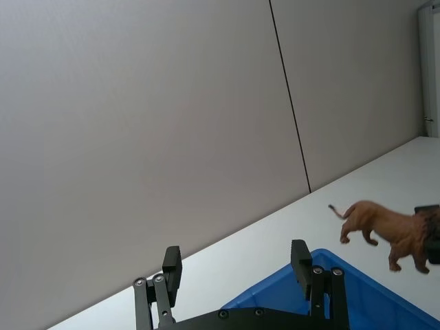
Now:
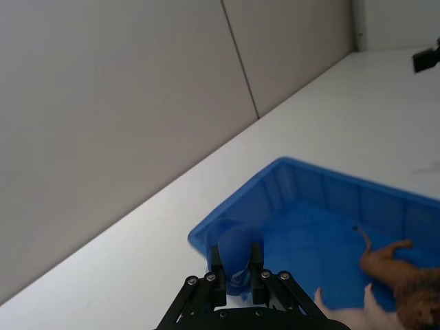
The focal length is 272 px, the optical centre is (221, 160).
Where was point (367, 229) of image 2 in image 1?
out of view
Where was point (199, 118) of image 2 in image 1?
[251, 186]
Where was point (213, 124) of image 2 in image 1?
[264, 192]
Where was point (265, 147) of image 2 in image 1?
[311, 226]
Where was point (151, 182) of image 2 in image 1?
[197, 239]
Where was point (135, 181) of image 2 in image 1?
[183, 236]
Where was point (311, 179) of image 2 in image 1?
[348, 280]
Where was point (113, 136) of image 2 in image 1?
[172, 193]
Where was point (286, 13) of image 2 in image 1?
[350, 97]
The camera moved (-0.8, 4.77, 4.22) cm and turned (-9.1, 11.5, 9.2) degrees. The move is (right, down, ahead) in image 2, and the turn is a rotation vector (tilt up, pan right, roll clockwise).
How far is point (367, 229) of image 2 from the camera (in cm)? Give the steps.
Match in image 1: out of view, so can't triangulate
Depth: about 31.0 cm
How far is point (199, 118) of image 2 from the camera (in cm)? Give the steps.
Match in image 1: (251, 186)
Lens distortion: small
Corrected for the turn = (251, 186) rotated by (9.1, -11.5, -9.2) degrees = (197, 142)
Disparity in y = 142 - 118 = 24 px
Pixels from centre = 142 - 160 = -18 px
Depth = (focal length * move down - pixels from centre * move ahead) / disparity = (272 * 4.77 - (-18) * 4.22) / 24 = (1297.44 - (-75.96)) / 24 = 1373.4 / 24 = 57.2 cm
